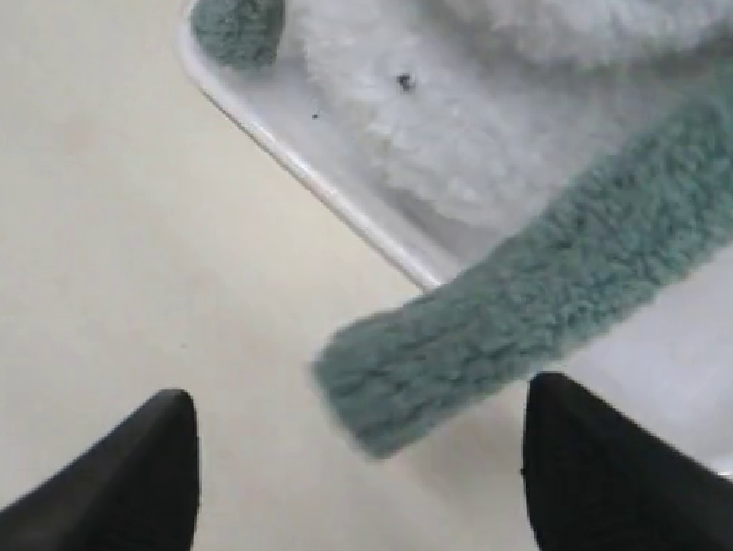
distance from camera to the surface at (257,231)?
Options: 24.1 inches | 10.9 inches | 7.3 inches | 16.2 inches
10.9 inches

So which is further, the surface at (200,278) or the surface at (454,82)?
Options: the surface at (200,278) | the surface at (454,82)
the surface at (200,278)

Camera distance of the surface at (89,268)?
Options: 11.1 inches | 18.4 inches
11.1 inches

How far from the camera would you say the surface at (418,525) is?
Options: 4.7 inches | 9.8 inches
9.8 inches

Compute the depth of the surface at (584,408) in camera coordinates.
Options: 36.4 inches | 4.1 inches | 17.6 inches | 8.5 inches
4.1 inches

